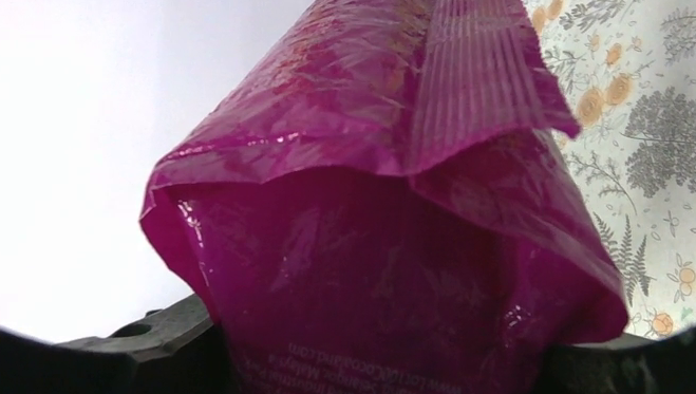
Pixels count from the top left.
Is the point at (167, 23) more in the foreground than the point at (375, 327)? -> No.
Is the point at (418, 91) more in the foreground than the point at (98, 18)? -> Yes.
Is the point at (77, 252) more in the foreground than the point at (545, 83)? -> No.
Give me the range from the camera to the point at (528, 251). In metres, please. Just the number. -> 0.066
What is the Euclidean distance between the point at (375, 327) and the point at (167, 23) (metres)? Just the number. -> 0.830
